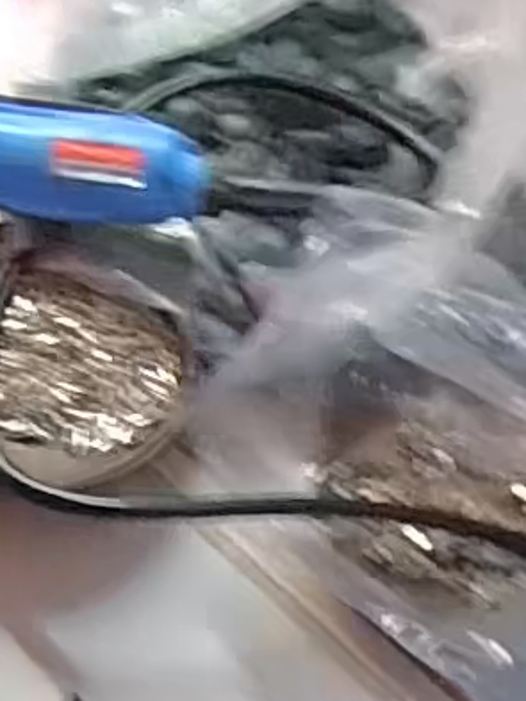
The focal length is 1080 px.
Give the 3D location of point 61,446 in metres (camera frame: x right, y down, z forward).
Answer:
(-0.068, 0.032, 0.357)

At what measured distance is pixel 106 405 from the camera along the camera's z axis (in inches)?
14.43

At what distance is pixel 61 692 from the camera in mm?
337

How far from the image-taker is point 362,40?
485mm

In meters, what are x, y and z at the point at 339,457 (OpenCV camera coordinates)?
(0.026, 0.037, 0.375)

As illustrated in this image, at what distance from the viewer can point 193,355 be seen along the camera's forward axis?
0.376 meters

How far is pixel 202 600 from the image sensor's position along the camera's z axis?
14.09 inches

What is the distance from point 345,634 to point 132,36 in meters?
0.257

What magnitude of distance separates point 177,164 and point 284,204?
0.040m

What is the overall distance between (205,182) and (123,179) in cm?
2.9

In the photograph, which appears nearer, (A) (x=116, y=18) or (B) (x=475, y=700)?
(B) (x=475, y=700)

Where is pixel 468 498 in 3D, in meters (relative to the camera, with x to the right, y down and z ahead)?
(0.071, 0.052, 0.385)

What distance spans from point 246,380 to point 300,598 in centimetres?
7.7

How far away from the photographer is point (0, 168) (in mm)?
375

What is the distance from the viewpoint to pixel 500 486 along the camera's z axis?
1.267 feet

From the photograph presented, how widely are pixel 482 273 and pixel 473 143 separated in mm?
42

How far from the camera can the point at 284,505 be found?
1.116 feet

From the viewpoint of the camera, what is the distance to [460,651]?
32.3 centimetres

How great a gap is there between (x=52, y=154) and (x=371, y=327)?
124 mm

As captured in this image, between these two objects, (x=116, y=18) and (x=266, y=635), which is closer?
(x=266, y=635)
